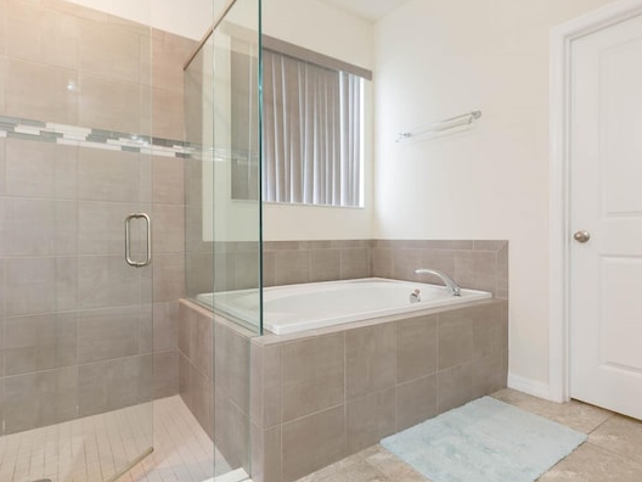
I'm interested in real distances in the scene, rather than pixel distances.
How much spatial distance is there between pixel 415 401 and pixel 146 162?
1827 mm

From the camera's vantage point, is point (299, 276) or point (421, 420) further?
point (299, 276)

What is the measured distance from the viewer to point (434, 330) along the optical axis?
1794mm

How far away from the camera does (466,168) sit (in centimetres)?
243

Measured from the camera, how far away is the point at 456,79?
247 centimetres

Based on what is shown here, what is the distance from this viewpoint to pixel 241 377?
1.42 m

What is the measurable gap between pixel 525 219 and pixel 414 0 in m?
1.82

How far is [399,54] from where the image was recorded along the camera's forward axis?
9.50 ft

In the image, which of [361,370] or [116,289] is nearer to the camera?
[361,370]

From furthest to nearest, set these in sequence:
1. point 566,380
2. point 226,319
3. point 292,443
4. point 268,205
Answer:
point 268,205
point 566,380
point 226,319
point 292,443

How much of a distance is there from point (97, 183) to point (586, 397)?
2.71 metres

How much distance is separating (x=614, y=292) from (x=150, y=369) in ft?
7.98

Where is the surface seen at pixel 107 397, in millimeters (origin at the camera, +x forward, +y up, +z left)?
(1813, -766, 1046)

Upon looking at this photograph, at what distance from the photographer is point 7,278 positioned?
1708 millimetres

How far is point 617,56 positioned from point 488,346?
5.13ft

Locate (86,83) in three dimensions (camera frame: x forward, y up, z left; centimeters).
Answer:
(183, 77, 115)

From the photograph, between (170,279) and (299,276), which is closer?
(170,279)

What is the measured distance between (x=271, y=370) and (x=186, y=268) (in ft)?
4.08

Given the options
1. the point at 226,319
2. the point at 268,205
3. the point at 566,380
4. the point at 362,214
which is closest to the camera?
the point at 226,319

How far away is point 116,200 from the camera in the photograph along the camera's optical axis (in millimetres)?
1877

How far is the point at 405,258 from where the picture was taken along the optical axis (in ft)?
9.24

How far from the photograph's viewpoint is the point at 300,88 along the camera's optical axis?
2771 mm

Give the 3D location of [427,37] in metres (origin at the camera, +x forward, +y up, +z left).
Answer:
(2.68, 1.44, -0.75)
